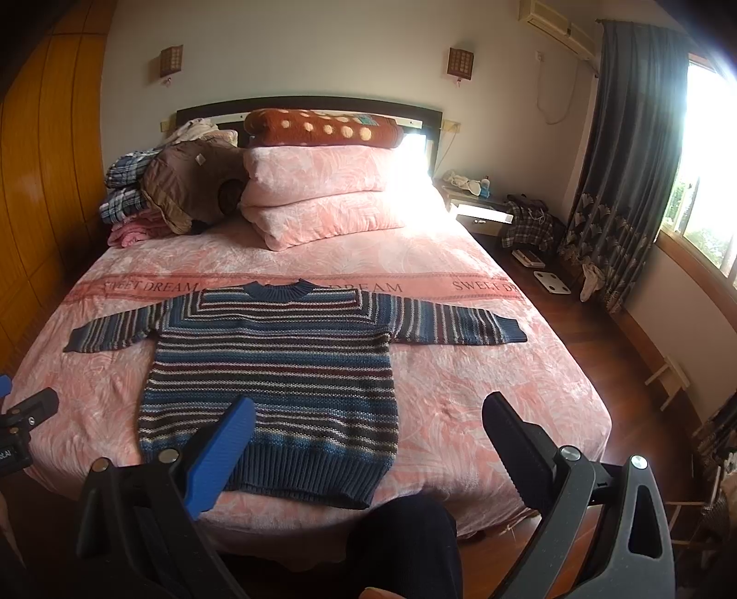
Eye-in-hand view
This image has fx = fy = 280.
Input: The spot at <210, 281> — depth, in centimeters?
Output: I'd say 73.9 cm.
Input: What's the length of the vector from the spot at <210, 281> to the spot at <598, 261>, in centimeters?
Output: It's about 279.3 cm.
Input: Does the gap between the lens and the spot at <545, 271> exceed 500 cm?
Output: no
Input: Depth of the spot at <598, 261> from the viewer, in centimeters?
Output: Estimated at 188.5 cm.
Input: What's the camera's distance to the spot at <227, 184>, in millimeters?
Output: Somewhere near 974 mm.
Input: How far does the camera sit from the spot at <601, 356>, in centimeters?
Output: Its depth is about 142.6 cm.
